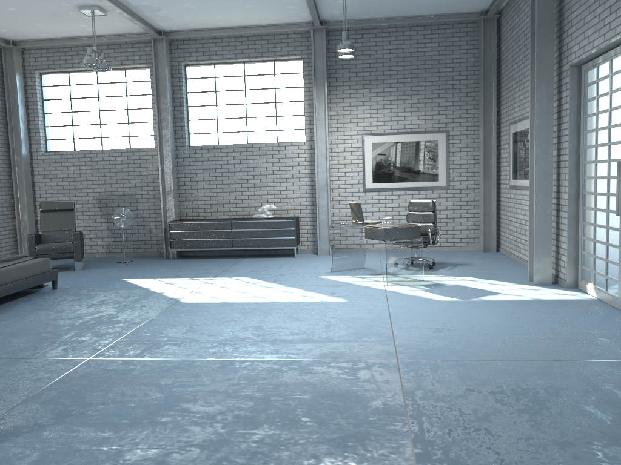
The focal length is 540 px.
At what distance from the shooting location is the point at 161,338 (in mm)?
4640

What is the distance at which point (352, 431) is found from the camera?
2.81m

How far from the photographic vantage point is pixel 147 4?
7.99 m

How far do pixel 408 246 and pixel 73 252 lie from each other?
5280mm

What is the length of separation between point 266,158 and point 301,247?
68.0 inches

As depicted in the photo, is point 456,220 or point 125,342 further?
point 456,220

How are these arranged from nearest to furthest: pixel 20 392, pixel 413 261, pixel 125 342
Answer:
1. pixel 20 392
2. pixel 125 342
3. pixel 413 261

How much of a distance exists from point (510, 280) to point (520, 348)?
2774mm

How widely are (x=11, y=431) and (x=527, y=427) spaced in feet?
9.07

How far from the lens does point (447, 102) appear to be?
926 cm

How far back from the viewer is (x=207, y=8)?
8.24 metres

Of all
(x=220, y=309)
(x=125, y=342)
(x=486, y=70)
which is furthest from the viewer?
(x=486, y=70)

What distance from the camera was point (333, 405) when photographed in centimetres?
314

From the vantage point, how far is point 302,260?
29.2ft

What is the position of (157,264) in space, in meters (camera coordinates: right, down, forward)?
(-2.56, 0.53, 9.02)

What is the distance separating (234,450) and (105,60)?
8958 millimetres

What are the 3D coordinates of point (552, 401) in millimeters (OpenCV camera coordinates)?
(1395, 975, 3105)

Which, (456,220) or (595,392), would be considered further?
(456,220)

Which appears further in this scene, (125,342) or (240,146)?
(240,146)

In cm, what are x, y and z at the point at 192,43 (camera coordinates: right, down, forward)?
(-211, -337, 961)

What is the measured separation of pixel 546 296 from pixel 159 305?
4.18 m

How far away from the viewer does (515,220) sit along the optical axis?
818 cm

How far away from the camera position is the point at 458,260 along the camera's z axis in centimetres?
845
